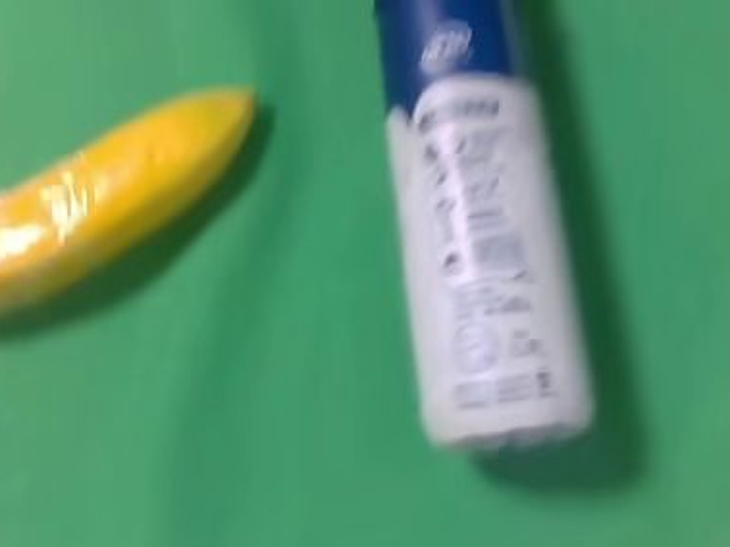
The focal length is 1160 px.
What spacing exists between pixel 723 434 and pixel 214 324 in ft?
0.518

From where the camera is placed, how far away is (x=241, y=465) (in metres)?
0.362

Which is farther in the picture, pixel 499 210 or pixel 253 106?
pixel 253 106

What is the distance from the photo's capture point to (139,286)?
0.379 meters

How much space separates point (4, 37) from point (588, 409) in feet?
0.779

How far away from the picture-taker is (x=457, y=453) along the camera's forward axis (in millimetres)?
355

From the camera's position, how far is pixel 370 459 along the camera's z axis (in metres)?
0.358

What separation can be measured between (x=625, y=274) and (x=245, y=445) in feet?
0.422

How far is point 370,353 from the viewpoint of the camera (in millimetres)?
366

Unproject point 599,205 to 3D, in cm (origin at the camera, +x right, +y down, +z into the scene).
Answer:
(7.3, -2.1, 36.4)

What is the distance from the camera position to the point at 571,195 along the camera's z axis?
366 mm

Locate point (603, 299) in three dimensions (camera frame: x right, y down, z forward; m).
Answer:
(0.073, 0.008, 0.358)

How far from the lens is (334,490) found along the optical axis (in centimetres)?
35.7

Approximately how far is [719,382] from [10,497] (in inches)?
8.72

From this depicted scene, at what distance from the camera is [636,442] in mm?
348

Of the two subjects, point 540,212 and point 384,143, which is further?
point 384,143

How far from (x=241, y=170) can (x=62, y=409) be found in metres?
0.097

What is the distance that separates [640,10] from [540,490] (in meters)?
0.154

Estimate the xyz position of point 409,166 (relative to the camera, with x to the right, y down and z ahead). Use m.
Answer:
(0.013, -0.031, 0.339)

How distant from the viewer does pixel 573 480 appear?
349 mm

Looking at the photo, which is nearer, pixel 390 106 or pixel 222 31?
pixel 390 106
